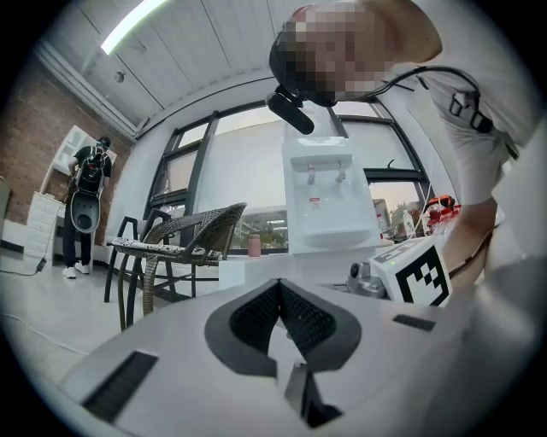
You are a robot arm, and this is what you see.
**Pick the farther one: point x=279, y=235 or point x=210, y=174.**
point x=210, y=174

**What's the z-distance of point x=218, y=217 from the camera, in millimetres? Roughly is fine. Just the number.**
356

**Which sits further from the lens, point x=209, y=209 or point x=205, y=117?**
point x=205, y=117

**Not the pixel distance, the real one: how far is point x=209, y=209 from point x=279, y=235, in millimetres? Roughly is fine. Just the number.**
773

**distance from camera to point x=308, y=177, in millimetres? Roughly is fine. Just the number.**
428

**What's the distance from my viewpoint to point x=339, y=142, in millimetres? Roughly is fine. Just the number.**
447

